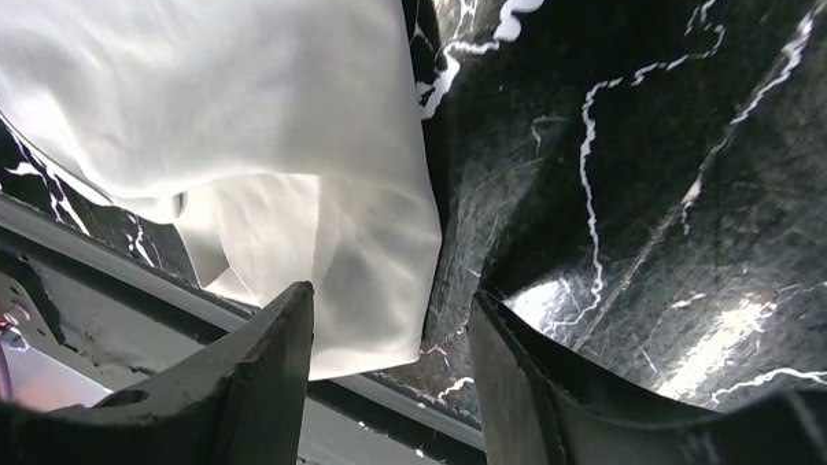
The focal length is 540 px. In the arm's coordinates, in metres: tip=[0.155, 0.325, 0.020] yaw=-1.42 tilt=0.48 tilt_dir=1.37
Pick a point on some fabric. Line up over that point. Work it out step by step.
Fabric: at (198, 55)
Where the gripper would land: (388, 297)
Gap right in the picture ≈ -0.051 m
Gap up in the picture ≈ 0.060 m
Picture right, in the arm's axes = (cos(yaw), sin(yaw)) = (cos(-1.42), sin(-1.42)) = (0.150, -0.989)
Picture up, in the arm's axes = (-sin(yaw), cos(yaw)) = (0.989, 0.150)
Move = gap right × picture right + gap up × picture up = -0.051 × (0.150, -0.989) + 0.060 × (0.989, 0.150) = (0.052, 0.059) m
New position = tip + move = (0.155, 0.325) + (0.052, 0.059) = (0.207, 0.384) m
Length of the move = √(0.052² + 0.059²) = 0.079 m
Lined up to begin with (within 0.02 m)? 0.079 ≥ 0.02, so no
